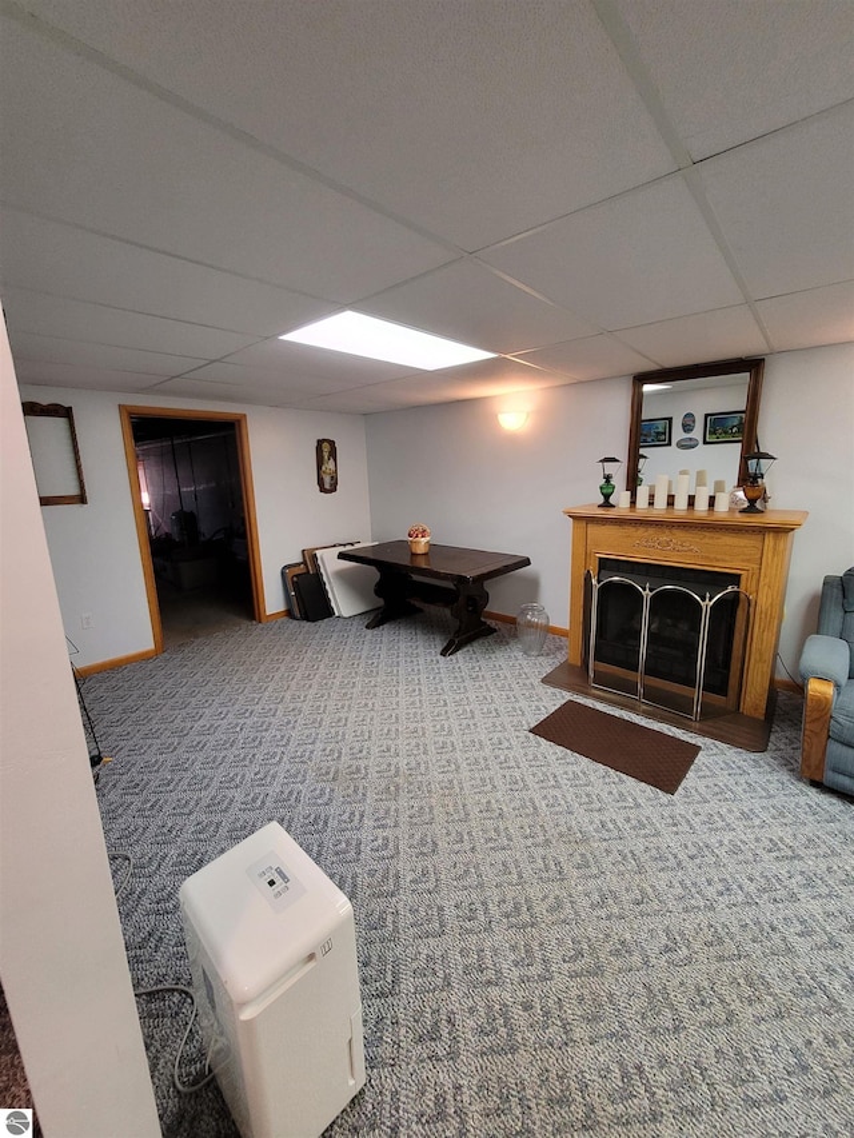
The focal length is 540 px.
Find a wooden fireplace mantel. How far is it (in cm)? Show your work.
Location: (697, 550)
Edges: (566, 515), (782, 606)
Span in the image = sqrt((782 - 566)^2 + (606 - 515)^2) = 234 px
Actual span ≈ 115.8 cm
Distance from the camera = focal length * actual span / span in the image = 540 * 115.8 / 234 = 267.2 cm
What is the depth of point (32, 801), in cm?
99.9
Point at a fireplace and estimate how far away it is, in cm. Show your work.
Location: (678, 615)
Edges: (595, 506), (766, 743)
Span in the image = sqrt((766 - 595)^2 + (743 - 506)^2) = 292 px
Actual span ≈ 154.5 cm
Distance from the camera = focal length * actual span / span in the image = 540 * 154.5 / 292 = 285.7 cm
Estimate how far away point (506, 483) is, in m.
3.995
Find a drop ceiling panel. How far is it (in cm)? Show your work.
Location: (626, 259)
Edges: (485, 259), (722, 259)
Span in the image = 722 - 485 = 237 px
Actual span ≈ 74.8 cm
Distance from the camera = focal length * actual span / span in the image = 540 * 74.8 / 237 = 170.4 cm
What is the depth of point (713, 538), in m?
2.680
